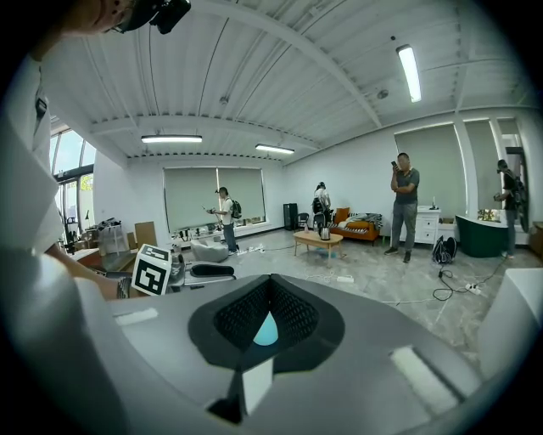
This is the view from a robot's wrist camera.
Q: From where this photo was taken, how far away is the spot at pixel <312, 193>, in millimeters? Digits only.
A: 4316
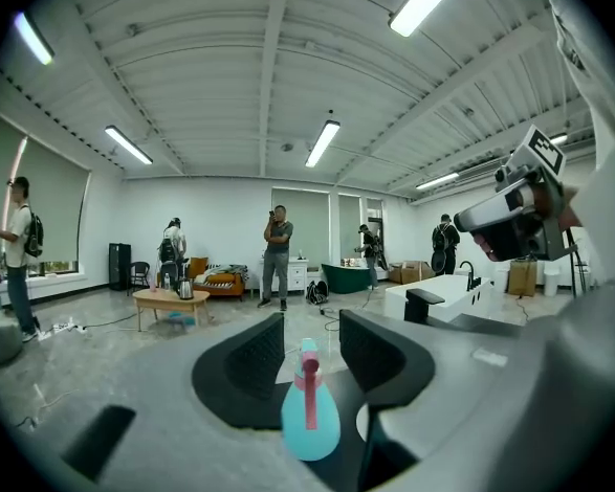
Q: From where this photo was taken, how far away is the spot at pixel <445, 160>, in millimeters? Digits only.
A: 2471
